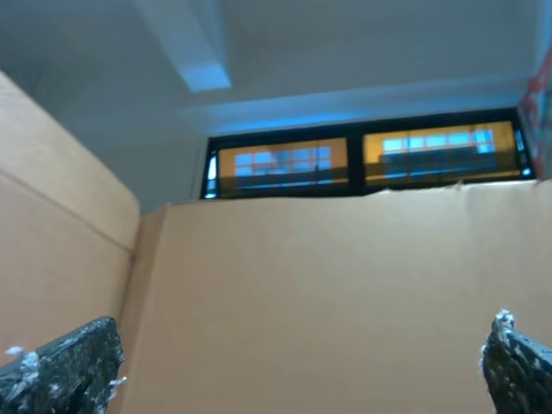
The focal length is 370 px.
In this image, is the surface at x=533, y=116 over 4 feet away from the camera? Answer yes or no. Yes.
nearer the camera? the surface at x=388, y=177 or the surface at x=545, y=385 surface at x=545, y=385
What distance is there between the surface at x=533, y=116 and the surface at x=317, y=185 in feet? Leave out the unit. 4.9
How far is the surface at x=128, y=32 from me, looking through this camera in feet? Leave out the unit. 8.3
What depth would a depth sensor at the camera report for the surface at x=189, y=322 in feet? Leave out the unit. 2.5
